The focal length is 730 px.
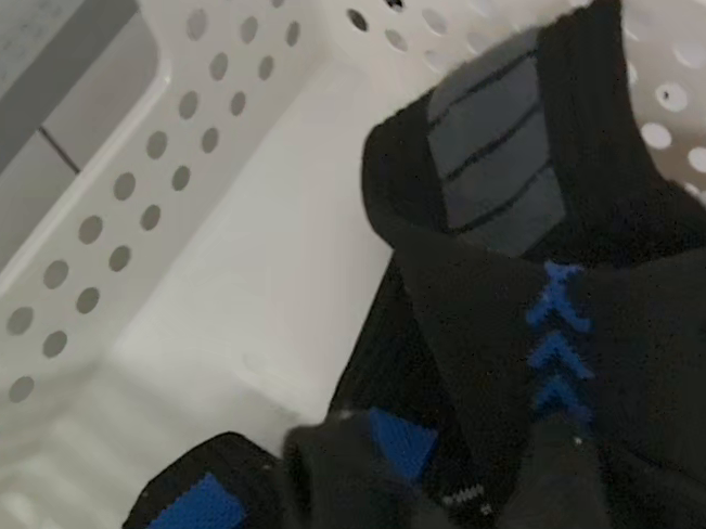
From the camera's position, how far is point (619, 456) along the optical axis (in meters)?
0.128

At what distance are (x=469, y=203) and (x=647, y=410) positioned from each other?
64 mm

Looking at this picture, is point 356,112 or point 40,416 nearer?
point 40,416

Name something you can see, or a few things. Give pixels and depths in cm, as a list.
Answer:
- white basket [40, 273]: 20.3 cm

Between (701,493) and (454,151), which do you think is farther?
(454,151)

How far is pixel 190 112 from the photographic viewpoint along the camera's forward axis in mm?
226

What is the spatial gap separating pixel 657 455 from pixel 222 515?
0.342 ft

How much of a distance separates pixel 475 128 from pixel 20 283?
0.121m

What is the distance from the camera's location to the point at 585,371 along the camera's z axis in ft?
0.430

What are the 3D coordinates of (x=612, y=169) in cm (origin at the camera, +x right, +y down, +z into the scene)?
(5.8, -1.9, 15.9)

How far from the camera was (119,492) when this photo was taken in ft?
0.710

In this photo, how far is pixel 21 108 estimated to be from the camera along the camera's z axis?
19.0 centimetres

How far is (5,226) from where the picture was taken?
19.3 centimetres

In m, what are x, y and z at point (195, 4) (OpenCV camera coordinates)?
(-0.041, -0.064, 0.216)

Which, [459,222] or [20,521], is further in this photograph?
[20,521]

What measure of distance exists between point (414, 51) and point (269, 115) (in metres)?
0.052

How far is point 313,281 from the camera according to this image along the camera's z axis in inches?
9.32

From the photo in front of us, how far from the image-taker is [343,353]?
226mm
